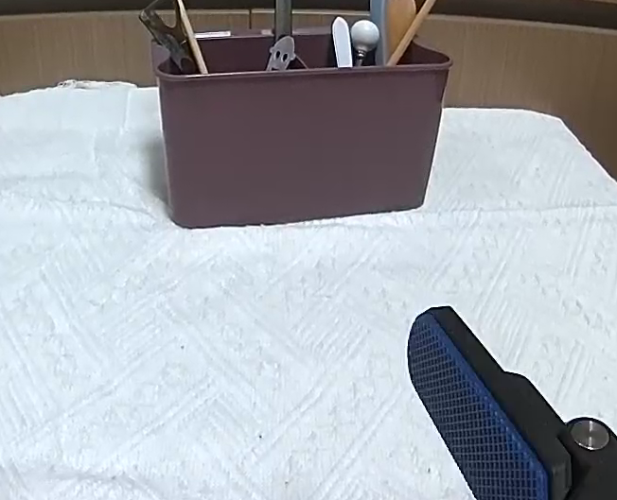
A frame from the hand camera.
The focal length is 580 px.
what depth is the white cloth seen at 158,393 at
In cm, please. Reply in plain English.
=> Around 26.5 cm.
Which one is farther, camera-wise: the worktop seen at 110,345 or the utensil holder seen at 298,139? Reply in plain English.
=> The utensil holder is the more distant one.
What's the distance to the table seen at 518,177 from the camera position in cm? Reply in plain English.
=> I'd say 45.1 cm.
